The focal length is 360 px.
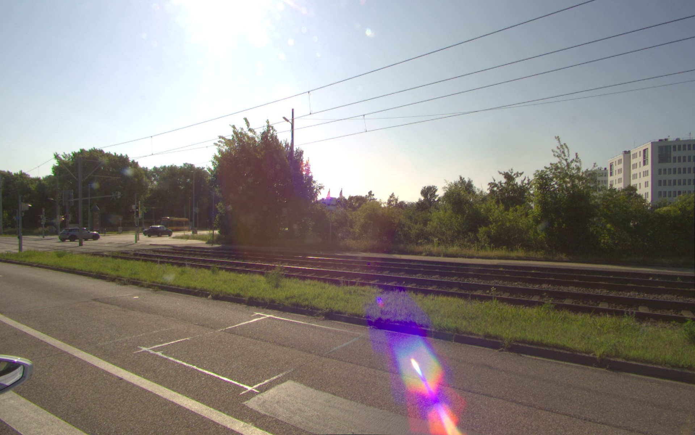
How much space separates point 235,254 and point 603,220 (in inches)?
783

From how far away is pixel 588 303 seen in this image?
7996 millimetres

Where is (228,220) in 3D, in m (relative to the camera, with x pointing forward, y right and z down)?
(35.47, -11.92, -0.35)

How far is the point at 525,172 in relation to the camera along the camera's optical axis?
37483 millimetres

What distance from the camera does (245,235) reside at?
34421 mm

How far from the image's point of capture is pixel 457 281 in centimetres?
1082

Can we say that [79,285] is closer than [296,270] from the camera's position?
Yes

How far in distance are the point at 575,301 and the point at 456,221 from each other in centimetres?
1597

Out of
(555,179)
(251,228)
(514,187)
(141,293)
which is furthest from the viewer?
(514,187)

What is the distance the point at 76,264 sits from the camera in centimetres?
1270

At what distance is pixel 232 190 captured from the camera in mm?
34623

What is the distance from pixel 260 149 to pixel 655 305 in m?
29.0

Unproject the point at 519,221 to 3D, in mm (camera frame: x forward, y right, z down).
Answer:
(22032, 10675, -164)

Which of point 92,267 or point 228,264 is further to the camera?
point 228,264

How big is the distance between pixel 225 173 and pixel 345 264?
71.1 feet

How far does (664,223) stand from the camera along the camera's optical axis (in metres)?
16.1

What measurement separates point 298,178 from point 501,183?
22213mm

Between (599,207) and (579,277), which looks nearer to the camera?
(579,277)

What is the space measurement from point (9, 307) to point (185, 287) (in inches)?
123

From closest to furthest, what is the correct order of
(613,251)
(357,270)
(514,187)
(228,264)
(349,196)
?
1. (357,270)
2. (228,264)
3. (613,251)
4. (514,187)
5. (349,196)

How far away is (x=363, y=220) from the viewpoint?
85.5 ft

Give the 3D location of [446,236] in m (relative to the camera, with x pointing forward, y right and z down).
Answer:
(23.02, 6.41, 0.78)

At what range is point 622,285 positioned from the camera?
34.4 ft
